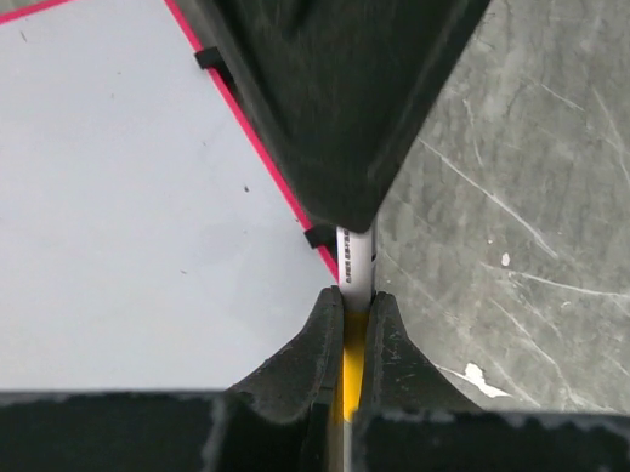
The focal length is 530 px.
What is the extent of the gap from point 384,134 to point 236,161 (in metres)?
0.297

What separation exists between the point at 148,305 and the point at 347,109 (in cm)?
28.6

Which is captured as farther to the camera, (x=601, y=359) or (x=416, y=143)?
(x=416, y=143)

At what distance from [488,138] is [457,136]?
0.069 ft

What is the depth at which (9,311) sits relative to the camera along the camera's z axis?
1.090 feet

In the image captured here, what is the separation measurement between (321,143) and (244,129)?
30.1 cm

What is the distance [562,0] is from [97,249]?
0.332 metres

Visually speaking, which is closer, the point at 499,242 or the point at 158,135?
the point at 499,242

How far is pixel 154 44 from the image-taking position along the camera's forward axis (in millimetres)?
391

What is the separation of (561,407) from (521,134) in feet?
0.585

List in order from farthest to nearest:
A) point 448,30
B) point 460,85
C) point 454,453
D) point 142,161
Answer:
1. point 142,161
2. point 460,85
3. point 448,30
4. point 454,453

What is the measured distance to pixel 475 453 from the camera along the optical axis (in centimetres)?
3.1

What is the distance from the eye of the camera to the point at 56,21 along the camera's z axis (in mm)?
389

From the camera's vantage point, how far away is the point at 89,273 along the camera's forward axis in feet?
1.122

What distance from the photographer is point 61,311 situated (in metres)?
0.335

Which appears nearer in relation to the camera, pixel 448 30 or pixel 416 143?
pixel 448 30

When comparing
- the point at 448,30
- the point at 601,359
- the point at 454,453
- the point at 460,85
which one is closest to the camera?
the point at 454,453

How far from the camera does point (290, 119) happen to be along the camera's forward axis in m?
0.086

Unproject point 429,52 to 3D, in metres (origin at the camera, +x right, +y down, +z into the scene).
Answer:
(0.016, -0.026, 0.074)

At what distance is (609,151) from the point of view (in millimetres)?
302

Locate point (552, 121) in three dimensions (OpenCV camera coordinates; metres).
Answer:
(0.152, -0.073, 0.317)

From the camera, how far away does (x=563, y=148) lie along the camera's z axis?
0.314 m

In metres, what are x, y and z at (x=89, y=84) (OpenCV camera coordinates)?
(-0.150, -0.102, 0.377)
